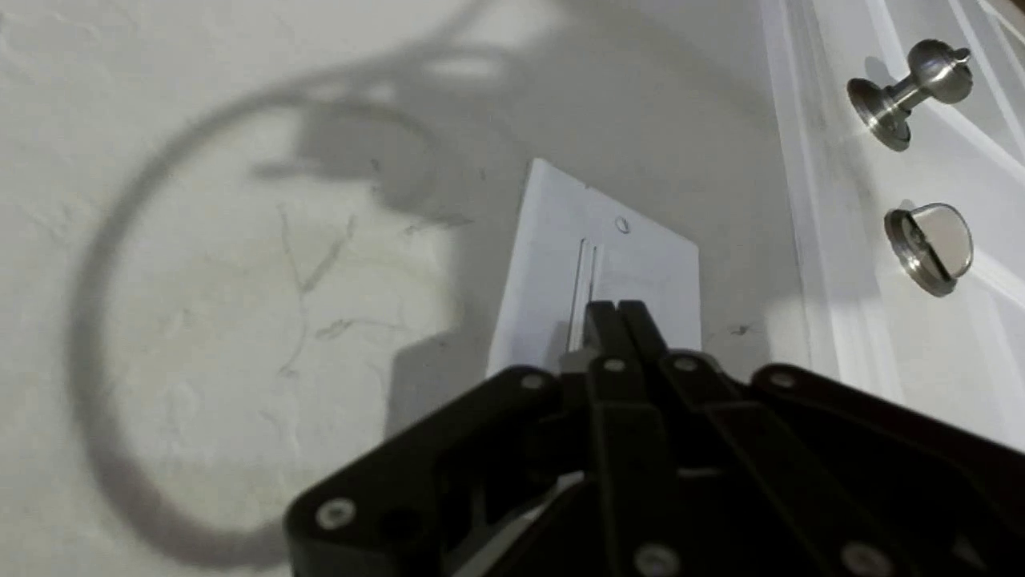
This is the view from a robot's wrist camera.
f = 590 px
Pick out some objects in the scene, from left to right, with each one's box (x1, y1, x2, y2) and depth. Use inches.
1. white door: [762, 0, 1025, 449], 13.7 in
2. silver door knob: [847, 39, 973, 151], 16.4 in
3. silver door knob: [885, 204, 974, 297], 14.5 in

